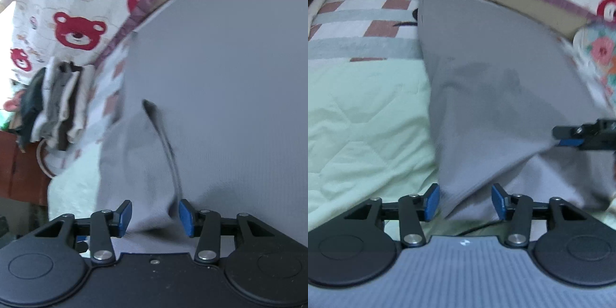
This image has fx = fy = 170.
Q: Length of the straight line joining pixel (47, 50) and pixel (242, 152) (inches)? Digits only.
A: 35.2
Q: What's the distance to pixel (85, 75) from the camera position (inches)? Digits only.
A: 27.2
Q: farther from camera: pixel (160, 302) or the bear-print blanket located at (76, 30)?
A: bear-print blanket located at (76, 30)
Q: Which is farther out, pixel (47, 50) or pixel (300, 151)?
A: pixel (47, 50)
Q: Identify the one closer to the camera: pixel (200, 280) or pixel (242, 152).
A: pixel (200, 280)
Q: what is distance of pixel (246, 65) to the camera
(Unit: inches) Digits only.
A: 5.8
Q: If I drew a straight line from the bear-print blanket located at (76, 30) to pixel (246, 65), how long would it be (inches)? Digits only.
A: 26.8
